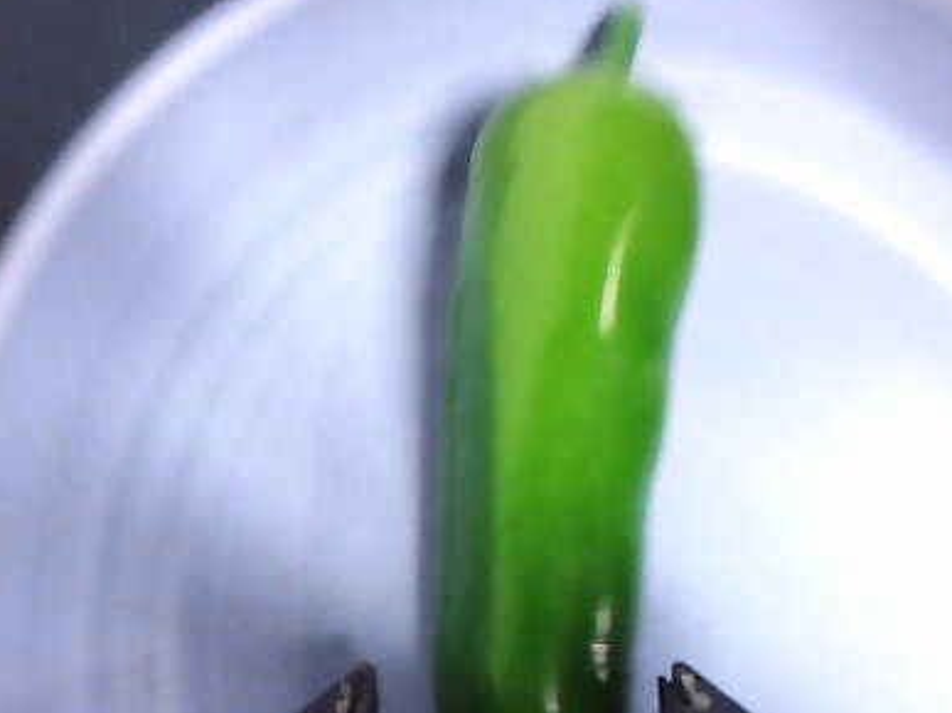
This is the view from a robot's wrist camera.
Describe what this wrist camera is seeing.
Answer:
A long, glossy green pepper with its stem pointing away from the camera lies on a round, pale surface that looks like a plate or shallow dish. The tips of two dark gripper fingers show at the bottom edge, one on either side of the pepper. The picture is somewhat blurry, and a dark background shows in the top left corner.
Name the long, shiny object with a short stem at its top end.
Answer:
A green pepper
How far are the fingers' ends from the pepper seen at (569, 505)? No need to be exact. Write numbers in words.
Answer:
Three centimetres.
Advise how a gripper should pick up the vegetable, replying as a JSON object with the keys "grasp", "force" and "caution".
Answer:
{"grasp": "close the fingers on both long sides of the body", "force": "gentle", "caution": "avoid crushing the skin or pulling on the stem"}
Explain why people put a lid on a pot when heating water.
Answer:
A lid keeps heat and steam in, so the water boils sooner and uses less energy.
